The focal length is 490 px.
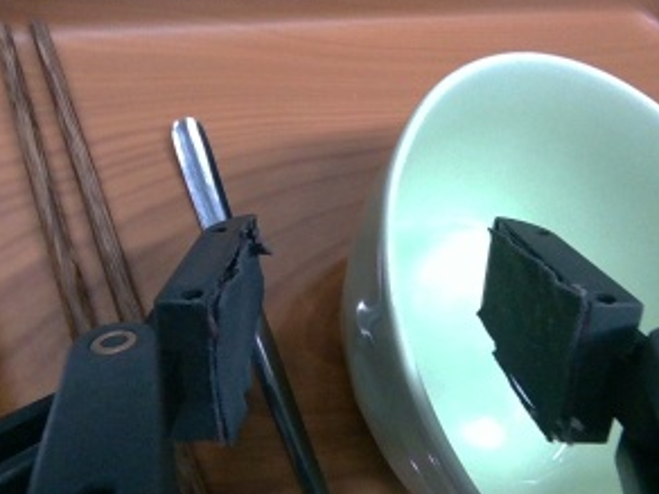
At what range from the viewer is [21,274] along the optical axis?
118mm

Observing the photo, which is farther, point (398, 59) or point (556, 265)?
point (398, 59)

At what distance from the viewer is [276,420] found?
0.415 feet

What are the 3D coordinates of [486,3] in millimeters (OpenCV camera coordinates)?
(73, -114, 226)

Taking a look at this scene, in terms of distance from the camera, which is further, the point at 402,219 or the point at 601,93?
the point at 402,219

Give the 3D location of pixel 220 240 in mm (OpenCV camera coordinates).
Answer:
(-21, -1, 93)

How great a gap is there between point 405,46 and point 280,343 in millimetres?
135

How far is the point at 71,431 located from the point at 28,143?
10.2cm

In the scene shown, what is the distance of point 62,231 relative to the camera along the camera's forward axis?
0.124 metres

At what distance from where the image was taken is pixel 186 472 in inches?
4.50

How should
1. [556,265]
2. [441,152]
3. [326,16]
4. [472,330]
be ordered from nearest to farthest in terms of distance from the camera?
[556,265] → [441,152] → [472,330] → [326,16]

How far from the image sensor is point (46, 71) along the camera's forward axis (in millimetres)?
138

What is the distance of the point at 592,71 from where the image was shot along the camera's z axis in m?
0.122

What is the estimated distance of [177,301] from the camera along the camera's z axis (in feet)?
0.240

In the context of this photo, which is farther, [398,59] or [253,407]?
[398,59]

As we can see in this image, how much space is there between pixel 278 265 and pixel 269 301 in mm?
11

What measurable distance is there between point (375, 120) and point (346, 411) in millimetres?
102

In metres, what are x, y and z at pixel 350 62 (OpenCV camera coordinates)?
(0.008, -0.070, 0.185)

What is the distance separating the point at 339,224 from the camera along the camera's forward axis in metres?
0.156

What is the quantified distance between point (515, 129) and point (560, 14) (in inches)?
6.35

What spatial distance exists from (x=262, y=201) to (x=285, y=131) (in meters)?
0.028

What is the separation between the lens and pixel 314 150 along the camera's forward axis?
6.45 inches

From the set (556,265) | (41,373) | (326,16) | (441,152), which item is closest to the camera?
(556,265)
